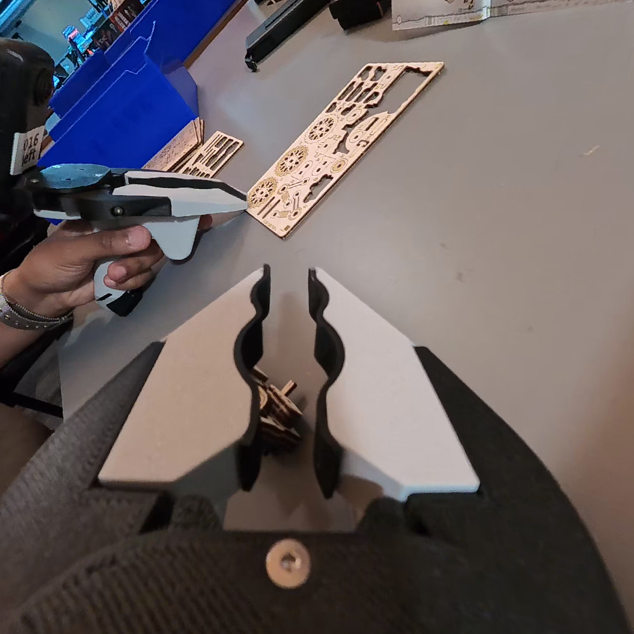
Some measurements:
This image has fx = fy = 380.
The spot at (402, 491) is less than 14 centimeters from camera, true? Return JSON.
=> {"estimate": true}
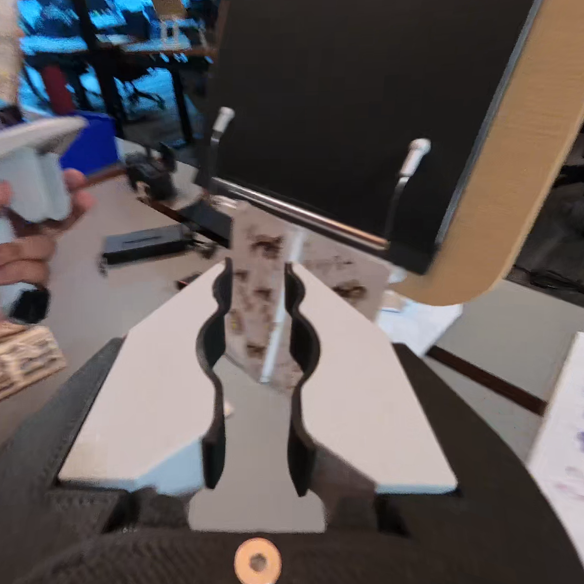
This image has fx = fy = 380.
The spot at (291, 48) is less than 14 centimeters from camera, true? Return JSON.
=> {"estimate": false}
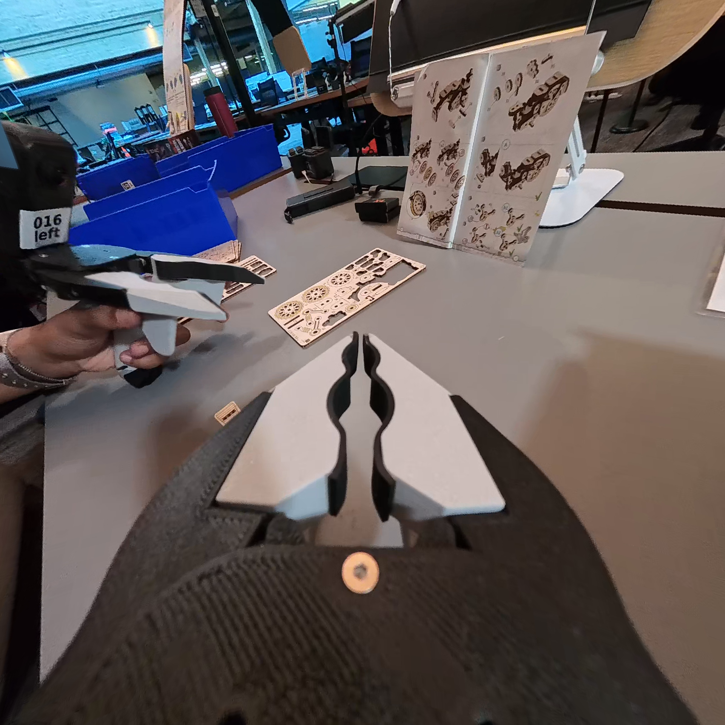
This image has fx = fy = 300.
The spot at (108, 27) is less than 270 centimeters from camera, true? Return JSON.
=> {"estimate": false}
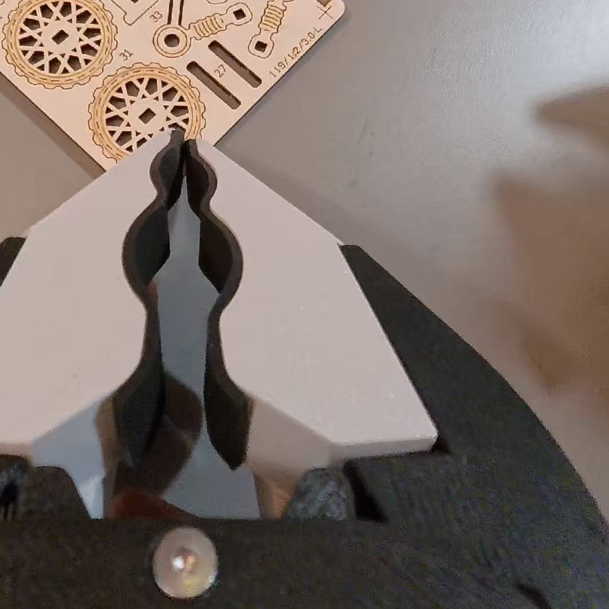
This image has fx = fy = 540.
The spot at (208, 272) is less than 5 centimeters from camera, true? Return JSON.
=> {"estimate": false}
